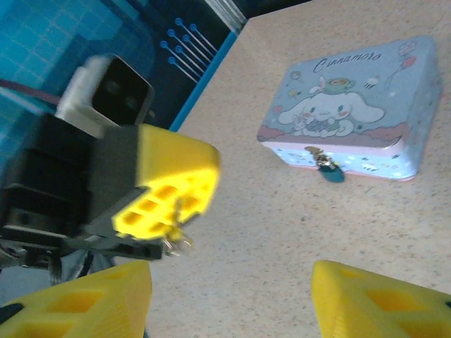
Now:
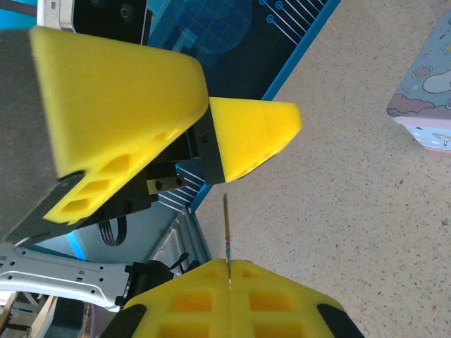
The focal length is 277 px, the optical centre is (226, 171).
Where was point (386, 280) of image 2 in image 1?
[269, 271]
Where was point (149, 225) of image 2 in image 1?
hidden
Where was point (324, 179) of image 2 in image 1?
[221, 196]
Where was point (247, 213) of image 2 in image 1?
hidden
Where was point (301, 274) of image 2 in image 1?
[207, 281]
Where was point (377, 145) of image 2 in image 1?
[258, 165]
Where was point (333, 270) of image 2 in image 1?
[231, 272]
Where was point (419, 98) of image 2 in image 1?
[276, 128]
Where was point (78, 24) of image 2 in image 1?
moved
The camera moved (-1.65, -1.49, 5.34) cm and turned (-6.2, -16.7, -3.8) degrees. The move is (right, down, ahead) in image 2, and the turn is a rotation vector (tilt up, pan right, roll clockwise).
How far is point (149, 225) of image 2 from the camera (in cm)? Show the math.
In image 1: hidden, so can't triangulate
Estimated depth ≈ 77.0 cm
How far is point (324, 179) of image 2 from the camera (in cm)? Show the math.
In image 1: (221, 196)
Lens distortion: small
Corrected for the turn = (221, 196) rotated by (6.2, 16.7, 3.8) degrees = (303, 168)
Shift in x = 303 − 324 = -21 px
Pixels from centre = 303 − 226 = 77 px
Depth = (focal length × move right − pixels from centre × move ahead) ÷ shift = (277 × (-1.65) − 77 × 5.34) ÷ (-21) = (-457.05 − 411.18) ÷ (-21) = -868.23 ÷ (-21) = 41.3 cm
